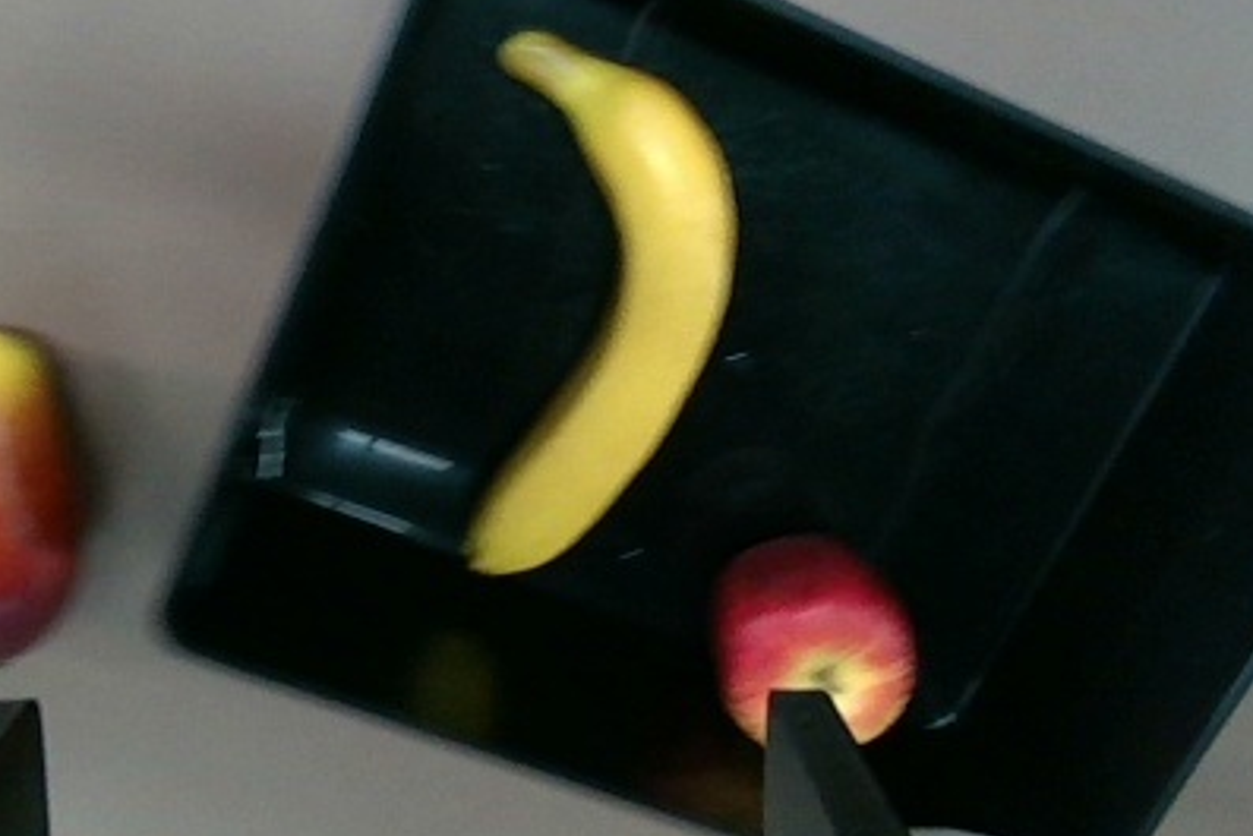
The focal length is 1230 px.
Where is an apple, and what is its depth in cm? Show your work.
Pixel: (806, 616)
Opposite edges: (714, 640), (913, 640)
Size in the image = 913 - 714 = 199 px
Actual size ≈ 6.7 cm
Depth = focal length * actual size / size in the image = 1230 * 6.7 / 199 = 41.4 cm
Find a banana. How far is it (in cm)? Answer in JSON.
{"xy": [651, 153], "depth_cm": 39.1}
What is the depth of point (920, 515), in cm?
46.8
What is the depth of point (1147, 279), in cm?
44.4
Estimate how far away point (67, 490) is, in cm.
42.3
